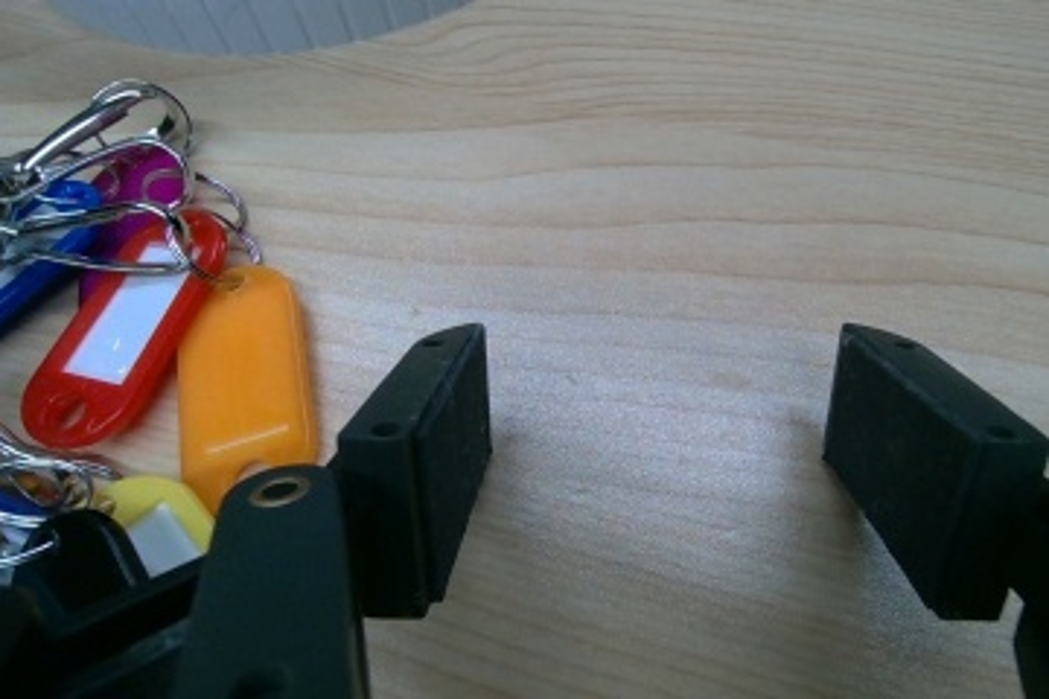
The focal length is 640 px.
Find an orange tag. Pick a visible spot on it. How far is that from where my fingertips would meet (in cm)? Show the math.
Where the fingertips would meet: pixel (658, 386), depth ≈ 11.2 cm
Orange tag: pixel (246, 391), depth ≈ 10.6 cm
Forward = object depth - fingertip depth = 10.6 - 11.2 = -0.6 cm
Right of the fingertips ≈ -7.0 cm
Down from the fingertips ≈ 0.1 cm
Distance = √(forward² + right² + down²) = √((-0.6)² + (-7.0)² + 0.1²) = 7.0 cm
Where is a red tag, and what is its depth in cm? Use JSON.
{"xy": [91, 385], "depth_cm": 10.5}
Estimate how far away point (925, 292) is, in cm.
12.3
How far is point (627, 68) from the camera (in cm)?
15.5
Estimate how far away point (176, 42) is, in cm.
15.6
